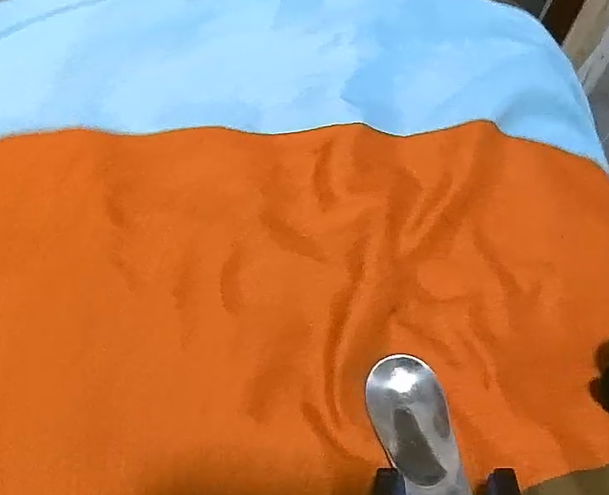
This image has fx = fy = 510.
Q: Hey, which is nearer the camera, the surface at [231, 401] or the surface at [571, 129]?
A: The surface at [231, 401], it seems.
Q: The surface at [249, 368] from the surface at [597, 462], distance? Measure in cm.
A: Straight line: 10.6 cm.
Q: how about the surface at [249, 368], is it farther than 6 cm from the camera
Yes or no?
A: yes
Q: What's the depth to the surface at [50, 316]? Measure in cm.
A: Roughly 13.7 cm.
